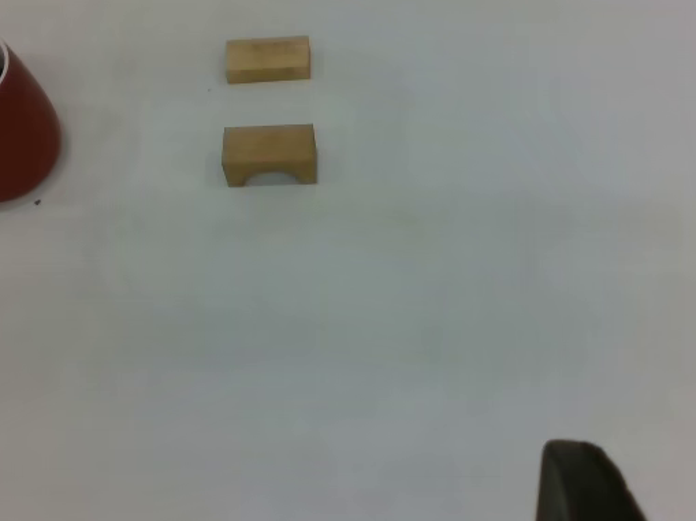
Operator: what depth is the spot at pixel (x=372, y=308) at
Reply in plain English.
Robot: It's roughly 50.9 cm from the lens.
Operator: Which is nearer in depth, the spot at pixel (x=326, y=174) or the spot at pixel (x=192, y=417)? Reply in plain English.
Robot: Going with the spot at pixel (x=192, y=417).
Operator: Has the spot at pixel (x=583, y=148) got more than 100 cm of space between it and the camera?
Robot: nope
Operator: Would you say the spot at pixel (x=293, y=490) sits under 30 cm away from the camera?
Robot: nope
Operator: What is the distance between the spot at pixel (x=469, y=345) and the spot at pixel (x=372, y=308), measured point to point? Reply in plain English.
Robot: Approximately 6.2 cm.
Operator: How far back from the lens is the spot at pixel (x=253, y=306)? Reply in plain English.
Robot: Approximately 51.2 cm.
